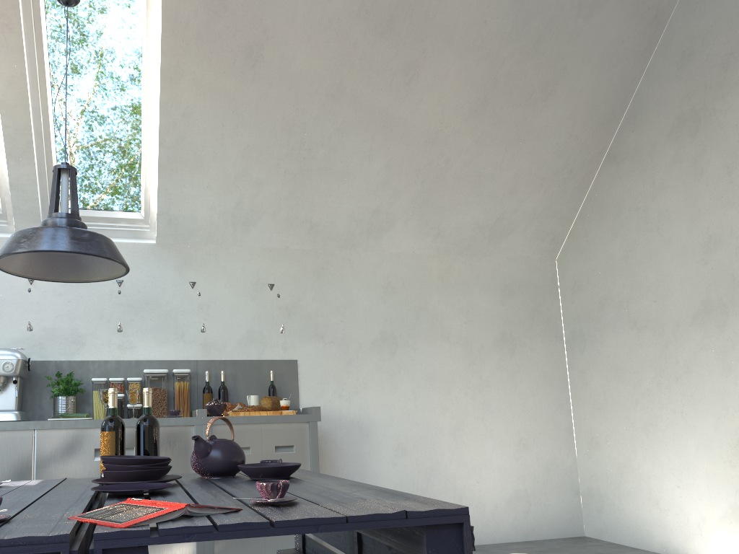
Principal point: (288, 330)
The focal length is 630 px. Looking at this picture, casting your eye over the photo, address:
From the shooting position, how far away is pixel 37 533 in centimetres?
117

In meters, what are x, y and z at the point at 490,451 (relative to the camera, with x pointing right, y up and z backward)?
(1.61, -0.98, -5.14)

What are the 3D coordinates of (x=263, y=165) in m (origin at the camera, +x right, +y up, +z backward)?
(-0.19, 1.18, -4.51)

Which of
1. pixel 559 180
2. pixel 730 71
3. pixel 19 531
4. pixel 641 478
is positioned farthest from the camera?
pixel 559 180

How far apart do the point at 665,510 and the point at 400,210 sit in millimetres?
2867

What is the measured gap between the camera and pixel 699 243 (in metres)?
4.17

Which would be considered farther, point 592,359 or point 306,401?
point 592,359

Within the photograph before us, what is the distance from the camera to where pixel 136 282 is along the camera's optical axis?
15.3 feet

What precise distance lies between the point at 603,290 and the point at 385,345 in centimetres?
179

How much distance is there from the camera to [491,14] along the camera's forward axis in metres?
4.15

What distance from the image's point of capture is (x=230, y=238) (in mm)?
4829

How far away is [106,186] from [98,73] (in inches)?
31.0

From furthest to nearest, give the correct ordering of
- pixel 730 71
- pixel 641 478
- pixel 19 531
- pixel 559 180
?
pixel 559 180
pixel 641 478
pixel 730 71
pixel 19 531

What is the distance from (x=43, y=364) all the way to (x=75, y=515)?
3.25 m

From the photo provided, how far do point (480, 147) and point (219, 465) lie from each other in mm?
3513

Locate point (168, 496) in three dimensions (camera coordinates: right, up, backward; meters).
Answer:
(-0.35, -0.46, -1.77)

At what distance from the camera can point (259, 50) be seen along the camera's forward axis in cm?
402

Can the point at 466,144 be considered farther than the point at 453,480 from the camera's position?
No

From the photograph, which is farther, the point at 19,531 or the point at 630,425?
the point at 630,425

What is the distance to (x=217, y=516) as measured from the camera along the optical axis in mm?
1337

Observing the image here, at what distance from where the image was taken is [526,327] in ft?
17.7

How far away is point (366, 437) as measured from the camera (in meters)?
4.90

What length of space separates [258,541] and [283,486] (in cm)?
274
